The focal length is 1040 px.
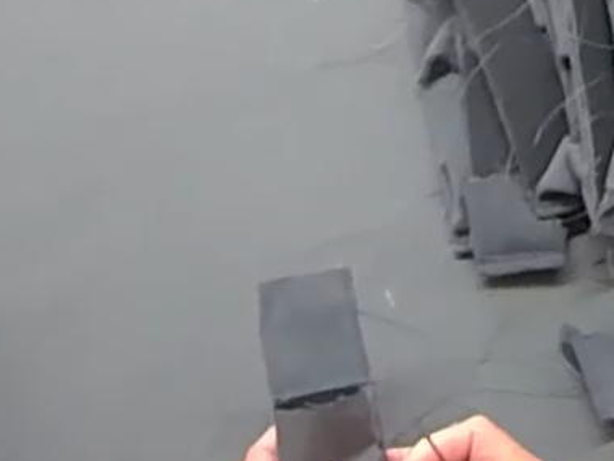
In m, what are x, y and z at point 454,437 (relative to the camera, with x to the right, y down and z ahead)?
(0.060, 0.084, 0.416)

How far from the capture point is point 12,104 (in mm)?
611

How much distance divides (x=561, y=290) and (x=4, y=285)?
30.7cm

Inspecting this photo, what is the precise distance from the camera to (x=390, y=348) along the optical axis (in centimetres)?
56.2

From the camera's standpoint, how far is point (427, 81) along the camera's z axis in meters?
0.590

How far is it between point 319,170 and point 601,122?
15.6 cm

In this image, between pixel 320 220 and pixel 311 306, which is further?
pixel 320 220

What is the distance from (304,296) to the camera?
465 millimetres

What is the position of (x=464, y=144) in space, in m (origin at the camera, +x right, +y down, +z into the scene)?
(0.088, -0.048, 0.576)

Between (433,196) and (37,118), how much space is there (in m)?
0.230

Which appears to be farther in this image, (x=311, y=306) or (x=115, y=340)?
(x=115, y=340)

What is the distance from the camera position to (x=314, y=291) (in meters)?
0.465

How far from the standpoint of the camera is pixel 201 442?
0.560m

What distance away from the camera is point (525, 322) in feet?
1.826

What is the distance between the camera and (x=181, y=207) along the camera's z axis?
0.579 m

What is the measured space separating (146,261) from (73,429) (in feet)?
0.322

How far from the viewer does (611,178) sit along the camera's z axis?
0.520 metres

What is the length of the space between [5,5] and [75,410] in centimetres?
23.7

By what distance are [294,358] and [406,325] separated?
11.5 cm

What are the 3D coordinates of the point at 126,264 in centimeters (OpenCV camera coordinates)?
(-9.9, 1.9, 57.8)
